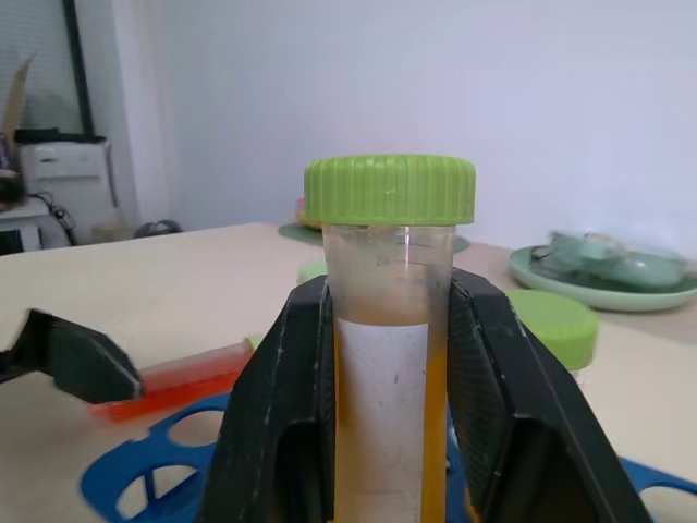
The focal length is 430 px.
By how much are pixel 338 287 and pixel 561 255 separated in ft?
1.468

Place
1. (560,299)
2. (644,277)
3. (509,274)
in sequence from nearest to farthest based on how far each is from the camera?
(560,299) < (644,277) < (509,274)

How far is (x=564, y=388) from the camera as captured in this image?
62 mm

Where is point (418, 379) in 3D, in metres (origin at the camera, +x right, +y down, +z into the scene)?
(0.015, 0.023, 0.083)

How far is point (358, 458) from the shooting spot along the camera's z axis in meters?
0.084

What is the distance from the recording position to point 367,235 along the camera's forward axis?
7.6cm

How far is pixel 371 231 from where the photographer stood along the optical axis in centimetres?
7.5

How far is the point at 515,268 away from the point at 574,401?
480mm

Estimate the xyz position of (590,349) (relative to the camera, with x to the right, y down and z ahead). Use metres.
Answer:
(0.068, 0.025, 0.116)

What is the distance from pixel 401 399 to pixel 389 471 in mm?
15

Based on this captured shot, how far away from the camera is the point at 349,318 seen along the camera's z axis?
0.083 metres

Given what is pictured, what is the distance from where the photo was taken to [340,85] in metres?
0.821

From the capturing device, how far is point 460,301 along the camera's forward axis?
0.081 metres

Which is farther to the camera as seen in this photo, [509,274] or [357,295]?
[509,274]

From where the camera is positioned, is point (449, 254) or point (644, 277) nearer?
point (449, 254)

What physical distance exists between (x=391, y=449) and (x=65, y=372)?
151 millimetres

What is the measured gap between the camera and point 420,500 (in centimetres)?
8.6

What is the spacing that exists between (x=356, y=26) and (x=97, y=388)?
2.564ft

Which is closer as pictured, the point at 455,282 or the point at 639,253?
the point at 455,282

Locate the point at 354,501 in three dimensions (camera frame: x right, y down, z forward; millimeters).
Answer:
(3, 49, 85)

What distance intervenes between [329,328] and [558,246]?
46.9 centimetres

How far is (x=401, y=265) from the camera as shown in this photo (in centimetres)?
7.7

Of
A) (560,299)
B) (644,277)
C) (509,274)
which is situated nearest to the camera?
(560,299)
